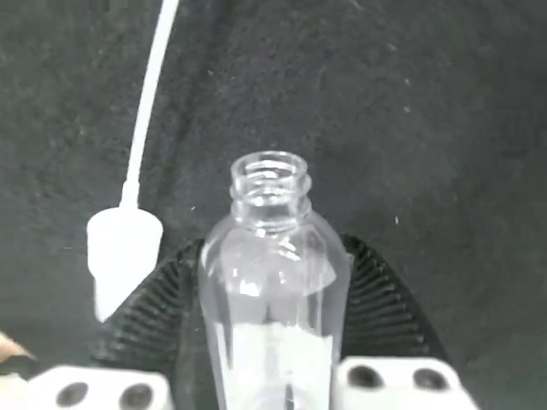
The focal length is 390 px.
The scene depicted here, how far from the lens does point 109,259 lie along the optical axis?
13.6 cm

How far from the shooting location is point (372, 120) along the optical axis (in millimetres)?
129

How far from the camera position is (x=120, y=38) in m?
0.115

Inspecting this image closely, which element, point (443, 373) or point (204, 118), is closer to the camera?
point (443, 373)

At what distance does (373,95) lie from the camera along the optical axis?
12.5cm

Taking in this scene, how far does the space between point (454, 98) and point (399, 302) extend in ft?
0.233

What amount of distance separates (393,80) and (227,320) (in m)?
0.090

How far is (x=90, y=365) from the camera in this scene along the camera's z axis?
3.19 inches

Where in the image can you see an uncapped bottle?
(269, 196)

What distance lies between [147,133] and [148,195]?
0.023 meters

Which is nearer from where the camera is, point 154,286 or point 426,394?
point 426,394

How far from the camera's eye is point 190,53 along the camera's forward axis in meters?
0.118

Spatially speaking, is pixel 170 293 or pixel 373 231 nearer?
pixel 170 293

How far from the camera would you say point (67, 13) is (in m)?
0.112

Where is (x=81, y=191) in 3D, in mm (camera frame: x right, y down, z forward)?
(-66, -3, 136)

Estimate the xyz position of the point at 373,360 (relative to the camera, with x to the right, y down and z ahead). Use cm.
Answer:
(2.2, 3.3, 8.1)

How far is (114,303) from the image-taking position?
0.142 metres

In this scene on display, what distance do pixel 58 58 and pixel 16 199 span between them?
53 millimetres
